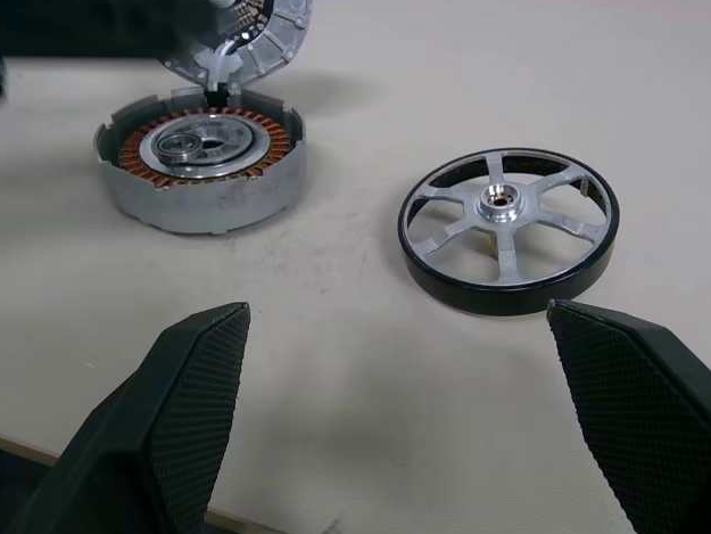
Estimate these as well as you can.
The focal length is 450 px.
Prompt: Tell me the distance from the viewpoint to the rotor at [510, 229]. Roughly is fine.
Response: roughly 7in

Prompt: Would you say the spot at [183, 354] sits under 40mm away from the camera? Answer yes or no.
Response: no

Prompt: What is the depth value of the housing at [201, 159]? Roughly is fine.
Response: roughly 8in

